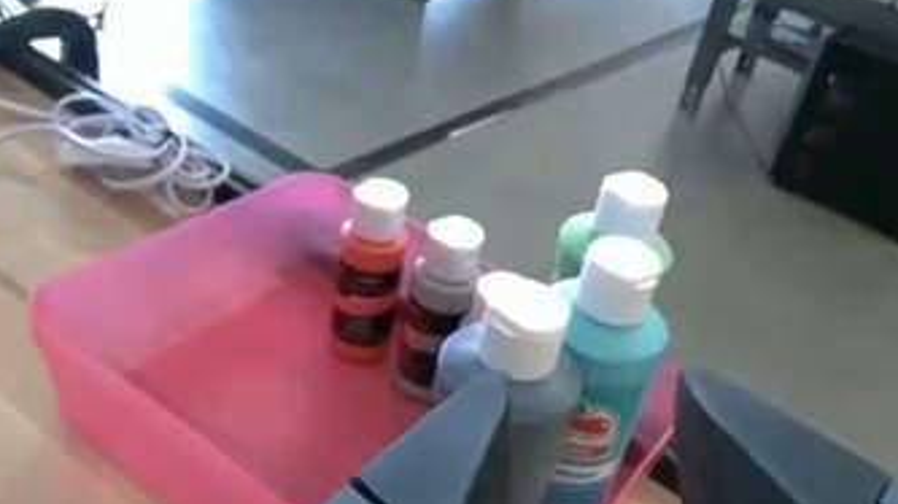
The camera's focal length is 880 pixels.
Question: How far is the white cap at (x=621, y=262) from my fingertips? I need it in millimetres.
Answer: about 206 mm

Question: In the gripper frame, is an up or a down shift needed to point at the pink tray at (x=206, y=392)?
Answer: down

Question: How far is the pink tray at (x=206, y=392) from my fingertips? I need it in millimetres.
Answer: about 373 mm

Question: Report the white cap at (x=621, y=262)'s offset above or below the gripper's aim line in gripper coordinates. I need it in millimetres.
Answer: 54 mm down

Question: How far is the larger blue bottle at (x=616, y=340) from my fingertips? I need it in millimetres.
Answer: about 209 mm

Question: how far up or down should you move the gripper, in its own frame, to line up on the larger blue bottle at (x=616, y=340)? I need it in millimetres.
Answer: 82 mm down

